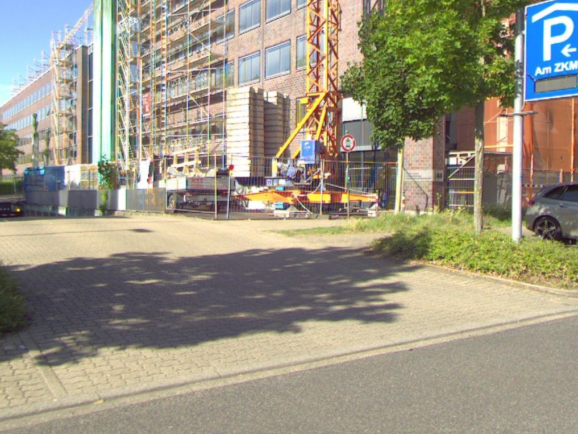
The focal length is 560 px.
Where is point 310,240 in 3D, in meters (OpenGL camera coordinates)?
(0.41, -0.48, -11.92)

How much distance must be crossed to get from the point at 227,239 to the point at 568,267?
6.22 metres

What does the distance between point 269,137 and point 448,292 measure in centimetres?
1753

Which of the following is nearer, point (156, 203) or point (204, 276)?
point (204, 276)

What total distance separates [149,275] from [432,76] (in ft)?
19.1

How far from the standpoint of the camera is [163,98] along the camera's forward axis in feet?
120

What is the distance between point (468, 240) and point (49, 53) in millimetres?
67210

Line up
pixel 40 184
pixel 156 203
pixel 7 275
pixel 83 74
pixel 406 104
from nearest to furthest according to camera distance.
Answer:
pixel 7 275, pixel 406 104, pixel 156 203, pixel 40 184, pixel 83 74

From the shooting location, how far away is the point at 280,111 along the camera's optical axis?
25.2 m

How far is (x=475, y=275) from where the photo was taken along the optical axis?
9.09 m

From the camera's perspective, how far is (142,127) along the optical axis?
4385cm

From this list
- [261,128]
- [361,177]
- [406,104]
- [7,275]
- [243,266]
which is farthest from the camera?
[361,177]

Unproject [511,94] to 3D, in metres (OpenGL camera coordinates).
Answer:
(3.73, 2.00, -9.74)

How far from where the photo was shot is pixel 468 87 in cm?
1002

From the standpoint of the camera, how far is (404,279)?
867 cm

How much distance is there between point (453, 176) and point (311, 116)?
7.42 m

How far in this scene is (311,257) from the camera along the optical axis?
32.9ft

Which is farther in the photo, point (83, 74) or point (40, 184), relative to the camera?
point (83, 74)

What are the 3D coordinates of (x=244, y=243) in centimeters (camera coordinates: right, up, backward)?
(-94, -51, -1140)

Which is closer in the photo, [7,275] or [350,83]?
[7,275]

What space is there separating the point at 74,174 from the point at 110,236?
26745 mm

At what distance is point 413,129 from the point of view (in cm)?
1631

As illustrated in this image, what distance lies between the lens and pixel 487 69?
10219 mm
